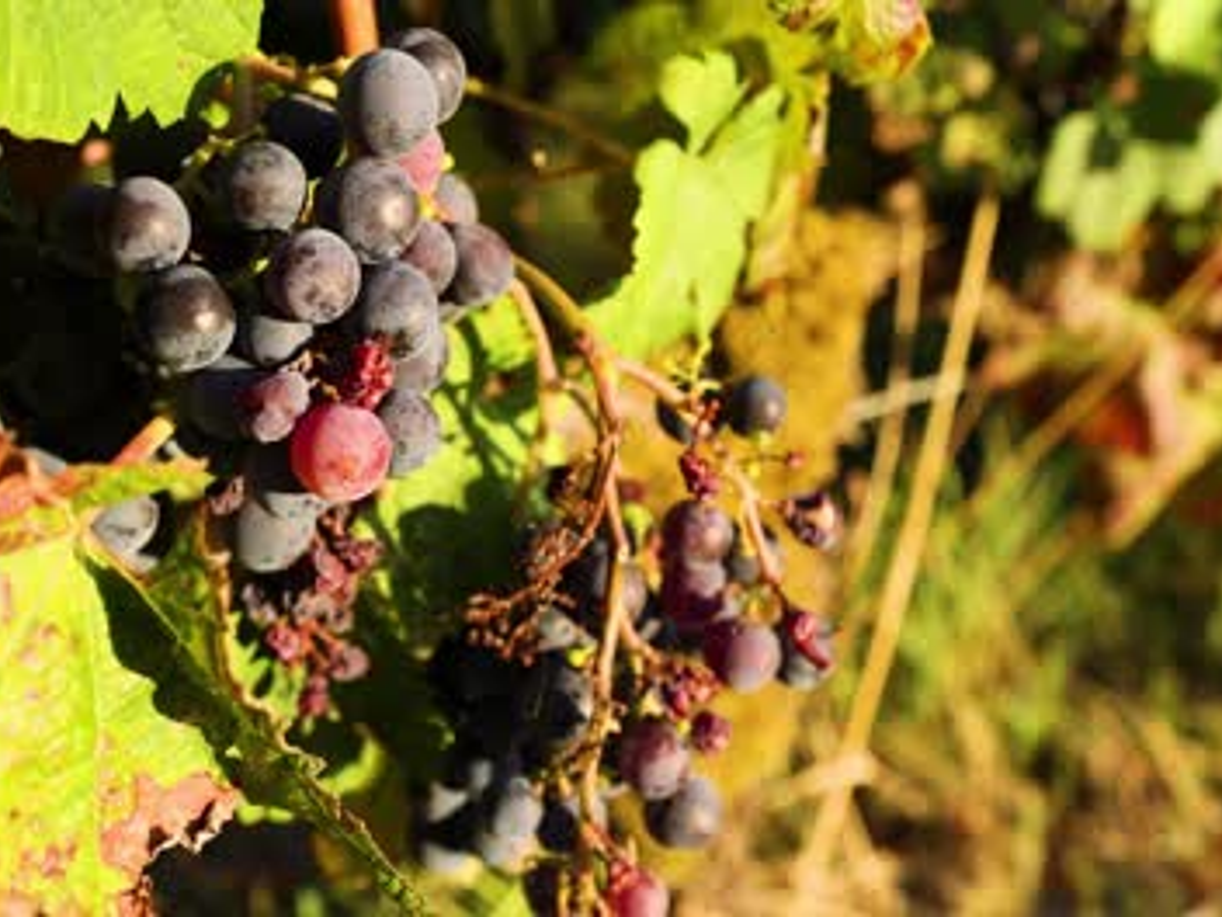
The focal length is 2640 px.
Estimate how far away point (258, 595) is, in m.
0.374
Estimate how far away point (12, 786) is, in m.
0.333
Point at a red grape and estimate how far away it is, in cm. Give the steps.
Position in the image: (341, 453)
Opposite edges: (293, 432), (387, 470)
Size in pixels = √((387 - 293)² + (470 - 432)²) = 101 px
Physical size ≈ 1.3 cm
Distance = focal length · physical size / size in pixels = 2640 · 1.3 / 101 = 34.0 cm
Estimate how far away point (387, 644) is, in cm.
40.5
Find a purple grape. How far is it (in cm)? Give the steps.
Position in the image: (185, 321)
Opposite edges: (182, 265), (189, 369)
Size in pixels = √((189 - 182)² + (369 - 265)²) = 104 px
Physical size ≈ 1.3 cm
Distance = focal length · physical size / size in pixels = 2640 · 1.3 / 104 = 33.0 cm
